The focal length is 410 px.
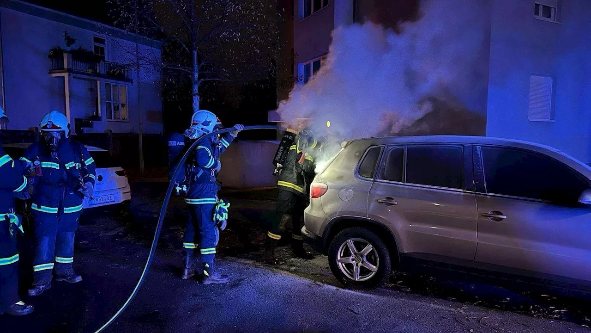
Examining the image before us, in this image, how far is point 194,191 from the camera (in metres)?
4.55

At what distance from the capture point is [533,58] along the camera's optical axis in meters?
8.93

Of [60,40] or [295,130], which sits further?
[60,40]

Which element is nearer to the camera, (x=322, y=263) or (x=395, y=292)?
(x=395, y=292)

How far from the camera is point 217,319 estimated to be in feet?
12.6

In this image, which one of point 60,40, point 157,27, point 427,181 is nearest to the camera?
point 427,181

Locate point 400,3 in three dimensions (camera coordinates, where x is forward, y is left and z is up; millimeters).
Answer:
(9883, -2531, 3950)

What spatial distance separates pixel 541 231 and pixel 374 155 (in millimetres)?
1773

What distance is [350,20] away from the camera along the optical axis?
467 inches

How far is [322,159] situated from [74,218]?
133 inches

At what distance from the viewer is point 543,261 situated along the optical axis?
362cm

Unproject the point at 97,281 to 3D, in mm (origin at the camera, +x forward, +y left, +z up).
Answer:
(4820, 2335, -1354)

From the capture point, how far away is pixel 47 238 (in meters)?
4.35

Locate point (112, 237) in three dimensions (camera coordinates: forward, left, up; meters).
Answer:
(6.95, 3.12, -1.21)

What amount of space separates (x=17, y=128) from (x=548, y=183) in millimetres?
19881

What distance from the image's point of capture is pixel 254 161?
12375 mm

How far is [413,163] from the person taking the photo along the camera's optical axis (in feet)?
14.3

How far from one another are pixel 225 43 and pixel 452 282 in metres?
10.3

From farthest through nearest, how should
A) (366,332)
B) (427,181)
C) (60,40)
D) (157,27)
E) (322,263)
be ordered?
(60,40) > (157,27) > (322,263) > (427,181) > (366,332)

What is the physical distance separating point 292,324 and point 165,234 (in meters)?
4.10

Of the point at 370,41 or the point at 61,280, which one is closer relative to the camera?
the point at 61,280

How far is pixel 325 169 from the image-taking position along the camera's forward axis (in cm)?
498

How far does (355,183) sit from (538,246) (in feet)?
6.06
